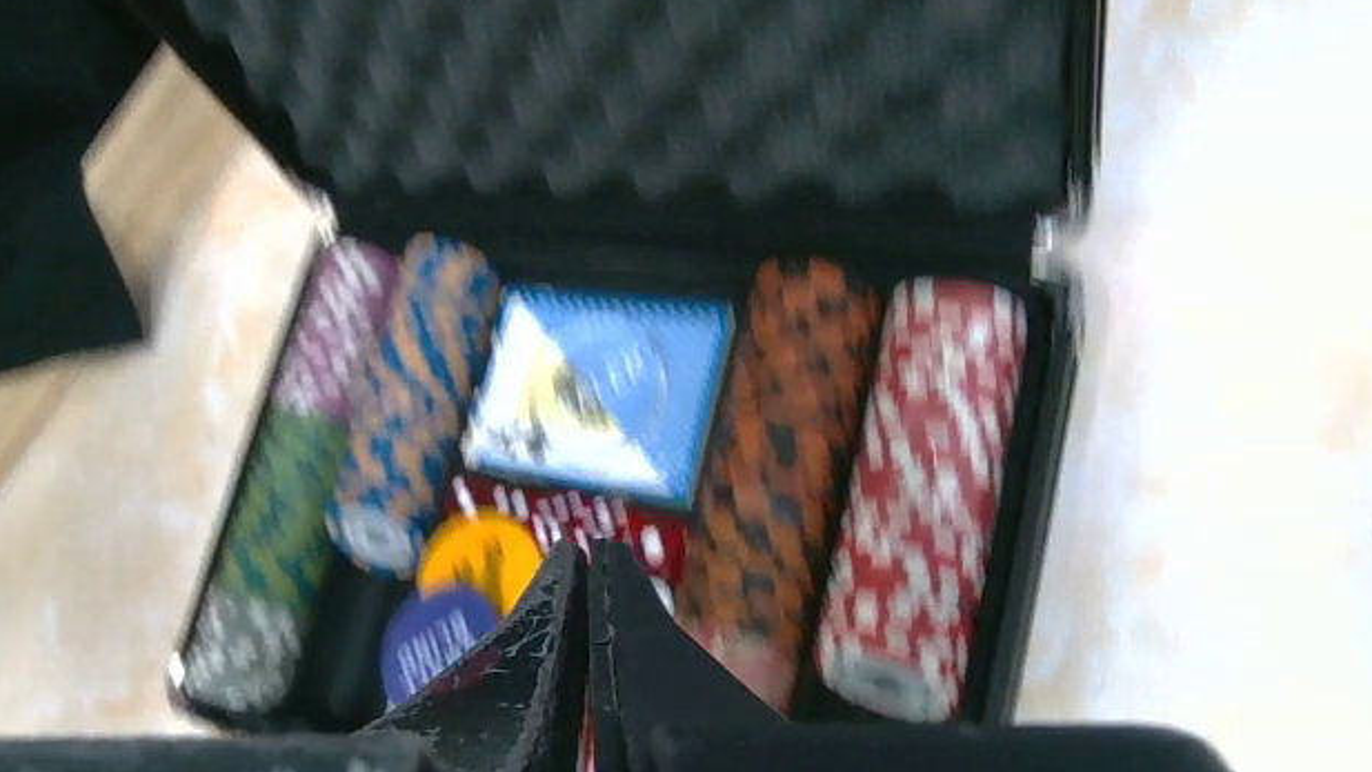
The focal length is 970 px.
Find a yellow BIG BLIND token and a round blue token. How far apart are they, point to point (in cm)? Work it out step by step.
Yellow BIG BLIND token: at (479, 552), depth ≈ 32.7 cm
Round blue token: at (441, 624), depth ≈ 31.9 cm
Offset in the image plane ≈ 2.5 cm
Depth offset = 32.7 − 31.9 = 0.8 cm
Total distance = √(offset in the image plane² + depth offset²) = √(2.5² + 0.8²) = 2.6 cm
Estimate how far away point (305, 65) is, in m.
0.34
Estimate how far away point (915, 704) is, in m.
0.27
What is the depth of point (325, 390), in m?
0.37
